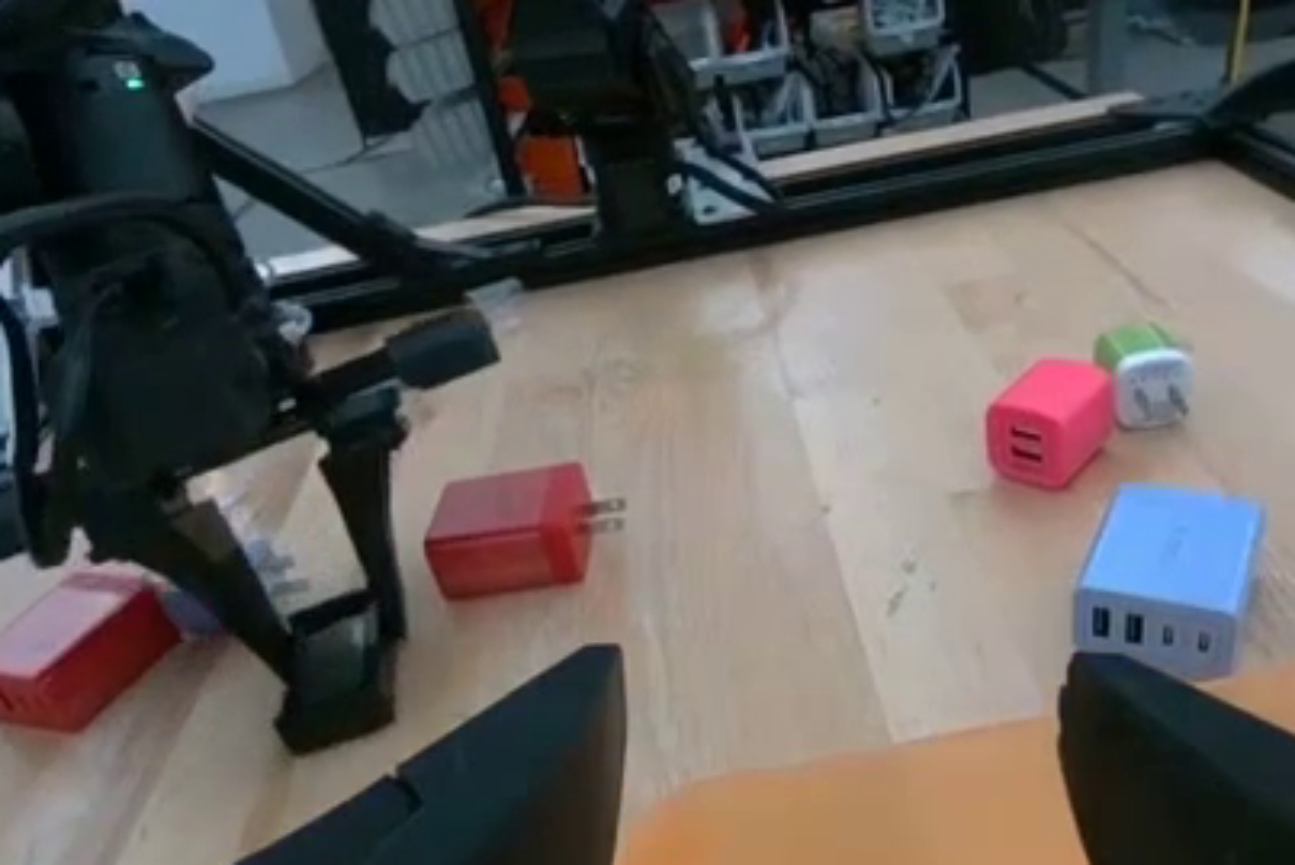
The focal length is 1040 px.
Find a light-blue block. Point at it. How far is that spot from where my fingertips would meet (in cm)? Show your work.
Where the fingertips would meet: at (841, 686), depth ~ 10.9 cm
Light-blue block: at (1168, 567), depth ~ 29.8 cm
Forward = object depth - fingertip depth = 29.8 - 10.9 = 18.9 cm
Right of the fingertips ~ 11.2 cm
Down from the fingertips ~ -0.2 cm
Total distance = sqrt(forward**2 + right**2 + down**2) = sqrt(18.9**2 + 11.2**2 + (-0.2)**2) = 22.0 cm
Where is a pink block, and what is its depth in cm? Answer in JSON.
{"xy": [1049, 422], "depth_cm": 36.9}
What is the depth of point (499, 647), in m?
0.36
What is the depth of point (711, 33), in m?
2.12
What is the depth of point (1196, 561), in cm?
29.8
